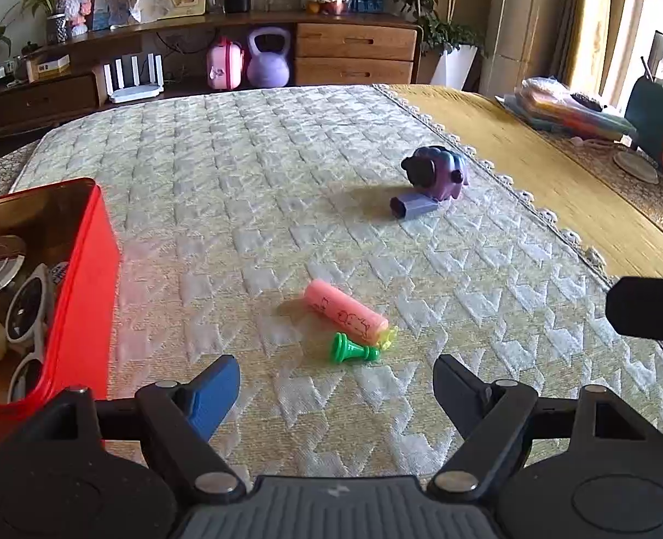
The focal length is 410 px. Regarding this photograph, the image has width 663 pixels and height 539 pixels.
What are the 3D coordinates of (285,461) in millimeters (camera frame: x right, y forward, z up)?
(-21, 174, -89)

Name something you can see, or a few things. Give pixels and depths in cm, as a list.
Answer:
- quilted mat (341,162): 40.0 cm

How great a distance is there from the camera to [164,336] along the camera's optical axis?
225 mm

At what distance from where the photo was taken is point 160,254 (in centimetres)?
27.9

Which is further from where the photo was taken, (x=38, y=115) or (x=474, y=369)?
(x=38, y=115)

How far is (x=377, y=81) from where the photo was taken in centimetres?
157.8

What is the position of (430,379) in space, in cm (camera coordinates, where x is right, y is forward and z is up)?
(5.3, 21.3, -6.0)

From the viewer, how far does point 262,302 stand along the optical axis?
251mm

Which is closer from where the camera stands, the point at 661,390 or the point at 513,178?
the point at 661,390

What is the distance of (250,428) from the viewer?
18.6cm

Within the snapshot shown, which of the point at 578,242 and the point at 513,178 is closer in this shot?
the point at 578,242

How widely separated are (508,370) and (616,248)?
0.704 feet

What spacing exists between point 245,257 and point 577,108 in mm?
575

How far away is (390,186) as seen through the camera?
37.0 centimetres

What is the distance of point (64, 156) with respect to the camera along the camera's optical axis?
39.1cm

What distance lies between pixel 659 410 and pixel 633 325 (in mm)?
133

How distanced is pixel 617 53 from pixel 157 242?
6.251ft

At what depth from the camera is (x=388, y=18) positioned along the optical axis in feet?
5.050
